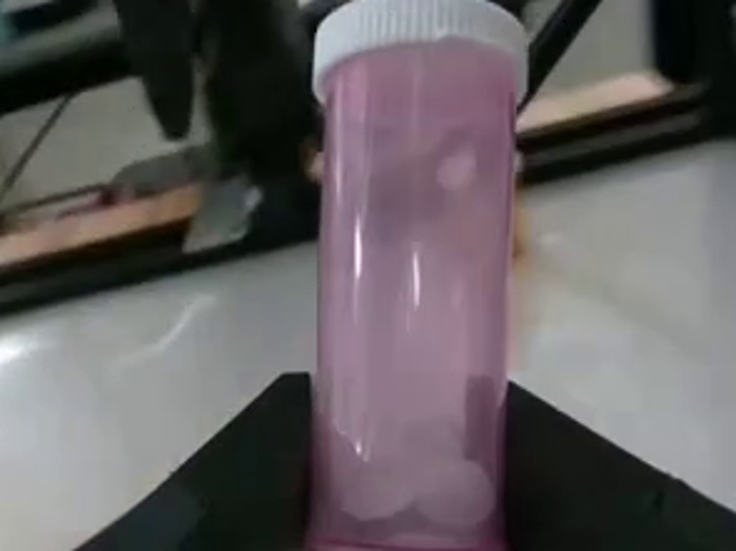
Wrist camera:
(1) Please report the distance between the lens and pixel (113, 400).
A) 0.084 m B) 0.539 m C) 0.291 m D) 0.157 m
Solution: B
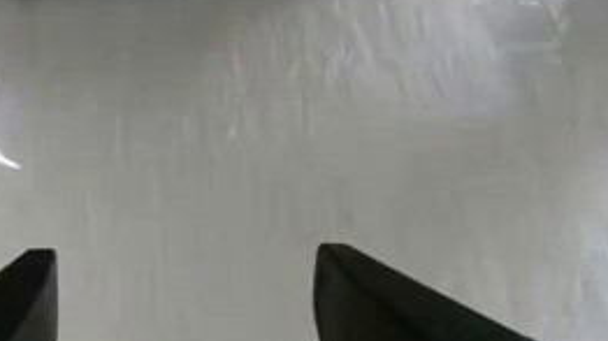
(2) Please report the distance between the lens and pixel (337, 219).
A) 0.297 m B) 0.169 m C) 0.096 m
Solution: A
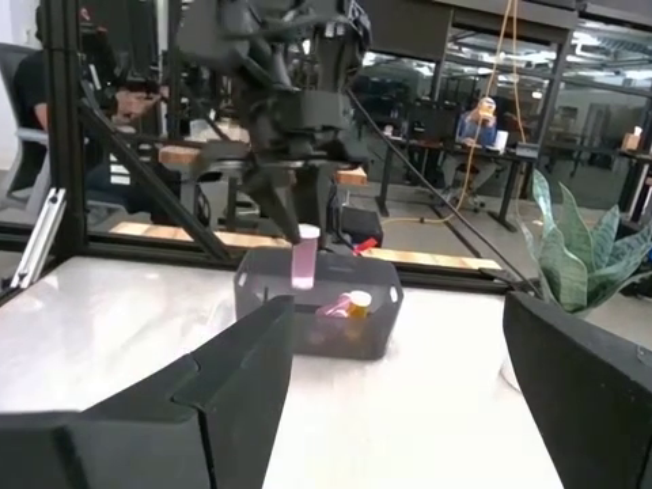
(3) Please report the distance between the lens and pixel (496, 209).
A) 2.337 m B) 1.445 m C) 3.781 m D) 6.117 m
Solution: C
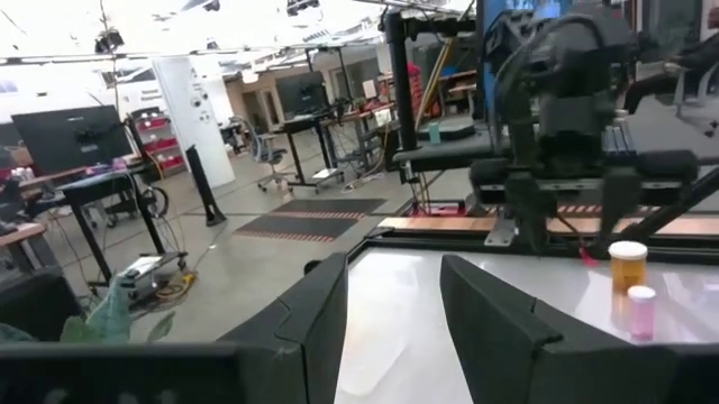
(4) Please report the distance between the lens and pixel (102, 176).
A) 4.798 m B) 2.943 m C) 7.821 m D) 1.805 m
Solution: B
